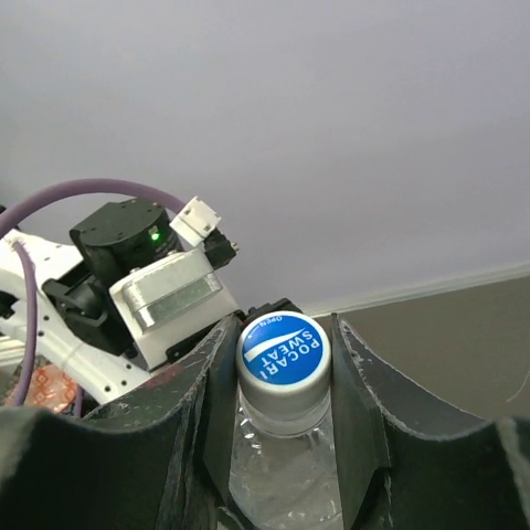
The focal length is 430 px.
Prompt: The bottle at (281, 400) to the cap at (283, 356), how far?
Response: 1.2 cm

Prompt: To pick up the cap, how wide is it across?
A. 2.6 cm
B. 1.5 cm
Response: A. 2.6 cm

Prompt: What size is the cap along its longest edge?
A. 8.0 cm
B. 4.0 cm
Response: B. 4.0 cm

